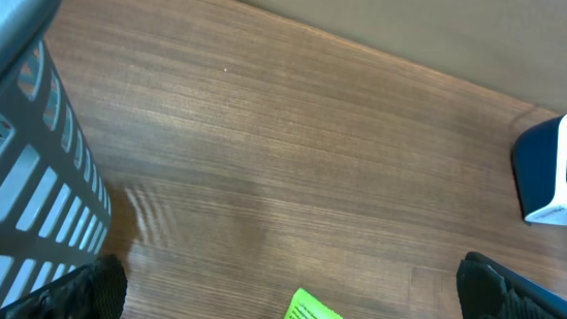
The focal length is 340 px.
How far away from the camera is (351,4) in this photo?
410 mm

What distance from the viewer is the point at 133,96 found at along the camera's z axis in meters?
0.364

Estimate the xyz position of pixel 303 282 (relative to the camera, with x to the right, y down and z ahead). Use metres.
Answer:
(0.020, 0.121, 0.331)

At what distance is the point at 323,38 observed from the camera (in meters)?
0.448

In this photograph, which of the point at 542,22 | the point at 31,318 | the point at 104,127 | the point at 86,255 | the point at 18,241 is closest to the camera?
the point at 31,318

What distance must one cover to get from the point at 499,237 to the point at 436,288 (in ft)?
0.368

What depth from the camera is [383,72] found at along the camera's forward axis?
0.449m

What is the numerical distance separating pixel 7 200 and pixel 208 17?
1.174ft

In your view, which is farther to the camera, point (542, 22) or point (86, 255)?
point (542, 22)

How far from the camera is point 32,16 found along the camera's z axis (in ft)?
0.278

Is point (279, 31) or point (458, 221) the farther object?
point (279, 31)

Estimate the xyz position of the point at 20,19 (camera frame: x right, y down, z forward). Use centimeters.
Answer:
(-6.4, -3.4, 8.2)

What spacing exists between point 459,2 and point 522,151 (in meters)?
0.206

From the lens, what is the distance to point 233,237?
33.3cm

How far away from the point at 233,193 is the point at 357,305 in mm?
167

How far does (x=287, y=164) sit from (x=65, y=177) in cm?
23.2

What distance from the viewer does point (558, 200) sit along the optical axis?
36.3 cm

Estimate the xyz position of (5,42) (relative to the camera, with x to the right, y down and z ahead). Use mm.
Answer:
(-66, -28, 81)

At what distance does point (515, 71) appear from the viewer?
0.447 m

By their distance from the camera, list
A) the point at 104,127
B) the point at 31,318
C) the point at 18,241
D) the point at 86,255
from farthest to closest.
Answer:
the point at 104,127 > the point at 86,255 > the point at 18,241 > the point at 31,318

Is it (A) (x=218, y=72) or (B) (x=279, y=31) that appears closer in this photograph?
(A) (x=218, y=72)

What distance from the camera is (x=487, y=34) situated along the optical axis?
40.5 centimetres

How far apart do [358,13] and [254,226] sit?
293 mm
